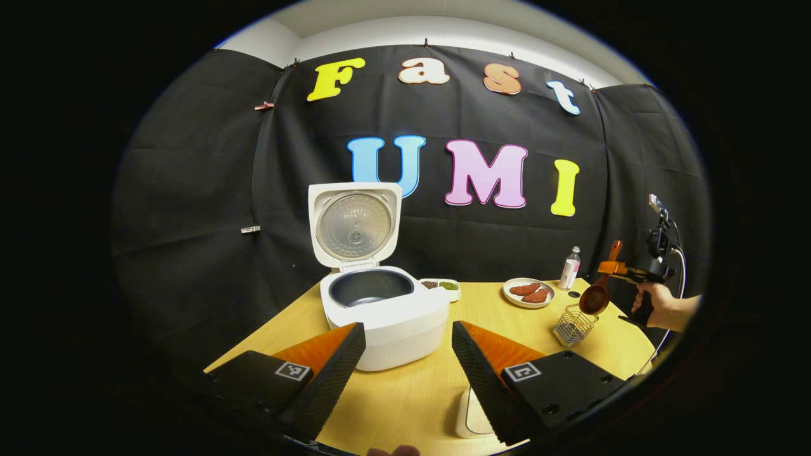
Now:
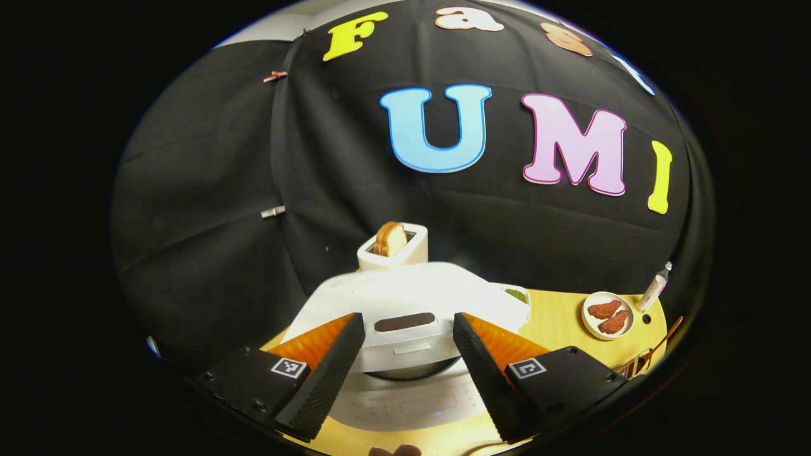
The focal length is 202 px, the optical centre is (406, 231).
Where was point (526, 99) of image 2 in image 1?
[449, 144]
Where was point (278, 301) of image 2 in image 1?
[250, 311]
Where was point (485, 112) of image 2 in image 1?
[419, 156]
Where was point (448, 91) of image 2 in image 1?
[396, 141]
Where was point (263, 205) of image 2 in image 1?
[243, 223]
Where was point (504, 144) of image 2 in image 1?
[432, 179]
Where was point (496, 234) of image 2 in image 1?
[428, 243]
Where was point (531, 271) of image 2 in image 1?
[459, 270]
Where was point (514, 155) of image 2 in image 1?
[439, 186]
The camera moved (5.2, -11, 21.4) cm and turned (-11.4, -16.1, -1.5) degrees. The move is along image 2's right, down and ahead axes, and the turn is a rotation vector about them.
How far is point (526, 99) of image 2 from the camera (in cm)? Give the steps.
Same point in image 1: (449, 144)
Lens distortion: too large to triangulate
Depth ~ 36.4 cm
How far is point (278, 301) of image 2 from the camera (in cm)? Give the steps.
Same point in image 1: (250, 311)
Lens distortion: too large to triangulate
Depth ~ 77.7 cm
